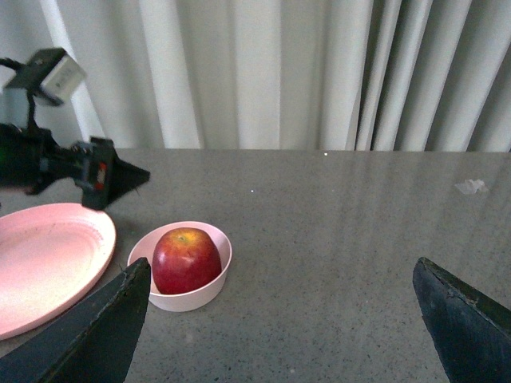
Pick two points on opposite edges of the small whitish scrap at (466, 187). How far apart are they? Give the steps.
True size ≈ 5.8 cm
Edge pixels: (456, 187), (486, 187)
Size in pixels = 486 - 456 = 30 px
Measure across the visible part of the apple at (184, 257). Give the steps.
True size ≈ 7.0 cm
Edge pixels: (178, 228), (191, 290)
Size in pixels = √((191 - 178)² + (290 - 228)²) = 63 px
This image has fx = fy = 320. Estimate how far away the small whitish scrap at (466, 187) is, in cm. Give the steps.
Distance = focal length · true size / size in pixels = 320 · 5.8 / 30 = 61.9 cm
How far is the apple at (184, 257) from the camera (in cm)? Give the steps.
Distance = focal length · true size / size in pixels = 320 · 7.0 / 63 = 35.6 cm
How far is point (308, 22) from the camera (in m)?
0.582
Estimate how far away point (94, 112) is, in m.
0.691
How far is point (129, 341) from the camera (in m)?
0.087
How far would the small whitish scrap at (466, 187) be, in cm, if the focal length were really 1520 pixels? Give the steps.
Distance = focal length · true size / size in pixels = 1520 · 5.8 / 30 = 293.9 cm
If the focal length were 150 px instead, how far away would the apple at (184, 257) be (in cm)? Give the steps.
Distance = focal length · true size / size in pixels = 150 · 7.0 / 63 = 16.7 cm
